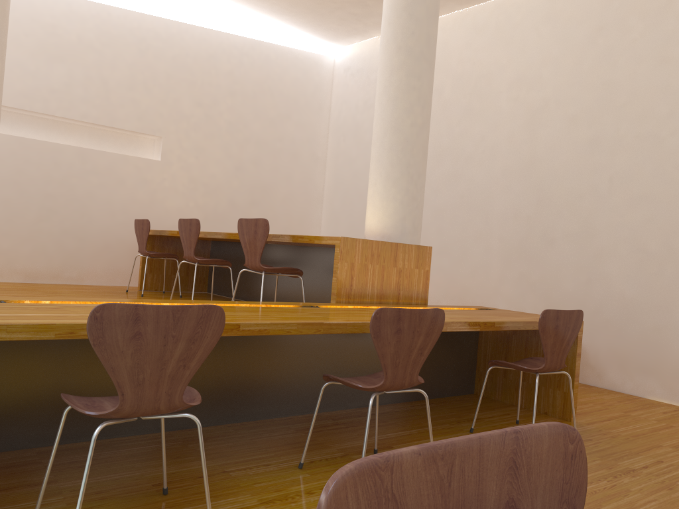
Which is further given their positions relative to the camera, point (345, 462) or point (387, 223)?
point (387, 223)

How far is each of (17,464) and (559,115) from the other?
15.5ft

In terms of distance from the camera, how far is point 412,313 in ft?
7.22

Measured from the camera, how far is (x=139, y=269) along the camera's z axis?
5.84m

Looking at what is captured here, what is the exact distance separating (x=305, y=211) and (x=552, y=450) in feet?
23.1

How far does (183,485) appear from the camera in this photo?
6.93 feet

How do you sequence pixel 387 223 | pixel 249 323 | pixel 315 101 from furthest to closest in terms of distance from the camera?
1. pixel 315 101
2. pixel 387 223
3. pixel 249 323

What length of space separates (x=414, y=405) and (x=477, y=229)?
103 inches

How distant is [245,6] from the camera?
6621mm

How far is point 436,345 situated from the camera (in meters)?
3.80

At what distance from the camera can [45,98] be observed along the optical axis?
5676 millimetres

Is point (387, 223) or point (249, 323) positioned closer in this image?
point (249, 323)

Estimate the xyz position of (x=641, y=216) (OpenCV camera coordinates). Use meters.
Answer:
(2.33, -0.29, 4.53)

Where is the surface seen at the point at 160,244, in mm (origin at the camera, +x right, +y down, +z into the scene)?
(-1804, -97, 5914)

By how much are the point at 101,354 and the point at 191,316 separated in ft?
0.83

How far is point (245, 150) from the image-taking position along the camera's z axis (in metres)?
7.04

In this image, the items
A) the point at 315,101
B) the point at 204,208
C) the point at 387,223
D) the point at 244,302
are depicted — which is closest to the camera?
the point at 244,302

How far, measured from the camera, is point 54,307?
6.83 feet

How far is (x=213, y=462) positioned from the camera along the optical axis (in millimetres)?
2365

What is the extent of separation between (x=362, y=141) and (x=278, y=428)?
16.2 ft

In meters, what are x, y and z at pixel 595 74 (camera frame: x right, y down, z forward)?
(2.14, -1.50, 4.90)

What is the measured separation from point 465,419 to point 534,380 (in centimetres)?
64

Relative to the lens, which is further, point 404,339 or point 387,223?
point 387,223
